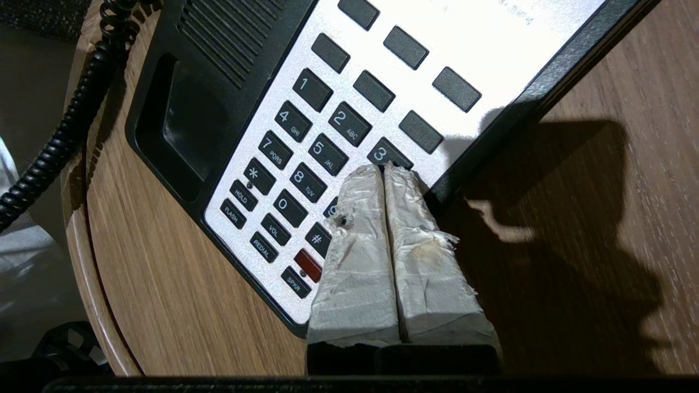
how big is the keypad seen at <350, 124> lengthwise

I'd say 1.4 cm.

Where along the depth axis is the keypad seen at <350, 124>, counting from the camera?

Depth: 12.3 cm.

